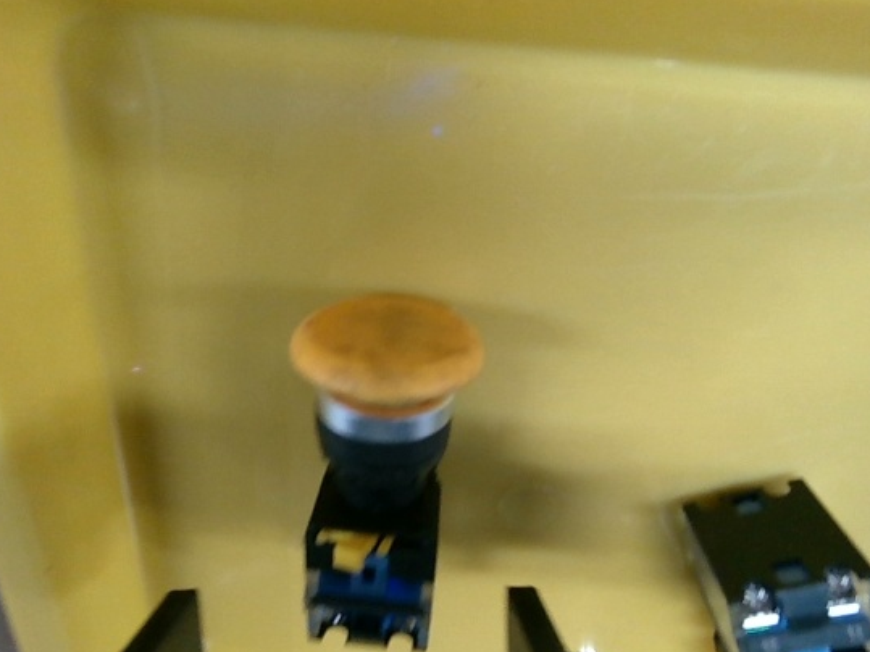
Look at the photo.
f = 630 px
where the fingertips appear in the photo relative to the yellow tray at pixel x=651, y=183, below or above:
below
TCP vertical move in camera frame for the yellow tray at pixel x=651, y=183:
up
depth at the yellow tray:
12 cm
